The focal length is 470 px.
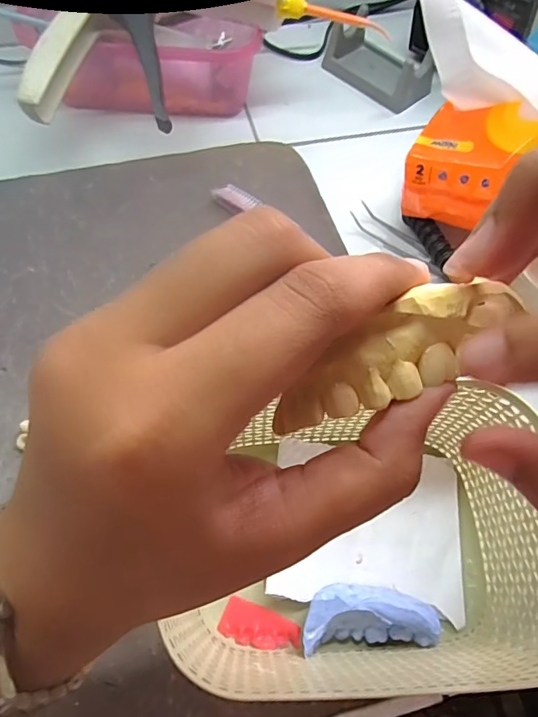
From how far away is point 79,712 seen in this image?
0.712ft

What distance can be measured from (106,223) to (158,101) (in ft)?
0.31

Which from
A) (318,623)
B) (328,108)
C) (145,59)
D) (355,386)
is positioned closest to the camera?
(355,386)

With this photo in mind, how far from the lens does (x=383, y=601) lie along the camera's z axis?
0.22 m

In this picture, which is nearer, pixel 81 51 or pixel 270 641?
pixel 270 641

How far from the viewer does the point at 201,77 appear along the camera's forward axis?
38.9 cm

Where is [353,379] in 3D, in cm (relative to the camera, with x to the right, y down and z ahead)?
(2.0, 0.5, 10.8)

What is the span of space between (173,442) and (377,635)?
0.666 ft

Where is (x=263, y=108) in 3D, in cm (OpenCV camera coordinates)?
(-0.5, -23.0, 42.8)

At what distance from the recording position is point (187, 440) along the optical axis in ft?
0.26

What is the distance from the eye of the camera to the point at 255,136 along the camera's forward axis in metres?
0.41

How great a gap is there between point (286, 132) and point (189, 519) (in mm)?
393

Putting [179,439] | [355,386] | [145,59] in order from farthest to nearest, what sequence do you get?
[145,59] > [355,386] > [179,439]

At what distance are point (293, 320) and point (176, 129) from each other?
0.39m

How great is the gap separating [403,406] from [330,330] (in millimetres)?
30

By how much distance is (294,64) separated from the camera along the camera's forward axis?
0.45m

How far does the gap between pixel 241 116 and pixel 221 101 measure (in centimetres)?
2.3

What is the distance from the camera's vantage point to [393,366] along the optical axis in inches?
4.19

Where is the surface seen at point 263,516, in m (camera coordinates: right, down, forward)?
(-0.001, 0.035, 0.104)

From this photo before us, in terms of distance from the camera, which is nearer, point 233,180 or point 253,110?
point 233,180

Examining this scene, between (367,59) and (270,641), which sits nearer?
(270,641)

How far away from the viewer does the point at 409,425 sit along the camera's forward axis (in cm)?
10.5

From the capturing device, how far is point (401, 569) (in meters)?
0.25
